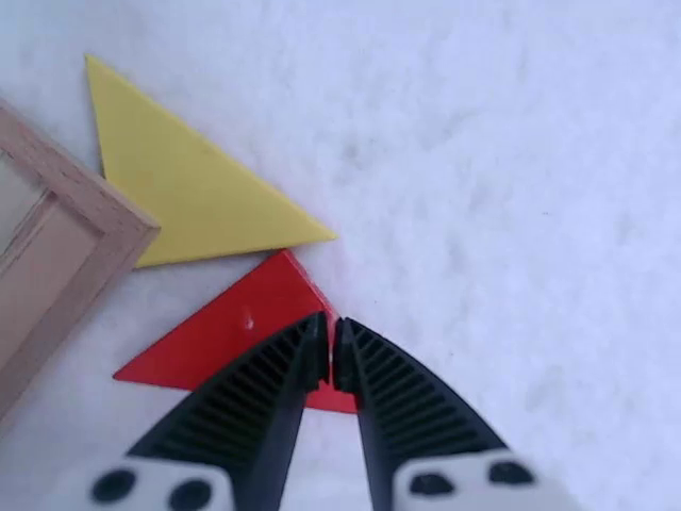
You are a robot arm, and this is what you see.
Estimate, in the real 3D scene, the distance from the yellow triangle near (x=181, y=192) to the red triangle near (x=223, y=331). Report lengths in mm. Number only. 46
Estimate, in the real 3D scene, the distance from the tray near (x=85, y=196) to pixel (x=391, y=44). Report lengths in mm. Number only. 107
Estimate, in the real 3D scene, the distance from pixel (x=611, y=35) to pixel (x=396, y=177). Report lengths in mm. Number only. 80
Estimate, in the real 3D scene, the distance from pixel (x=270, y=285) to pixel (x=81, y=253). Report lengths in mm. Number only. 62
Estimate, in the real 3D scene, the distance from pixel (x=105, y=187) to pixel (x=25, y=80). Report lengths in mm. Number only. 47
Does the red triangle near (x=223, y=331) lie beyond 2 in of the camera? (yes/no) yes
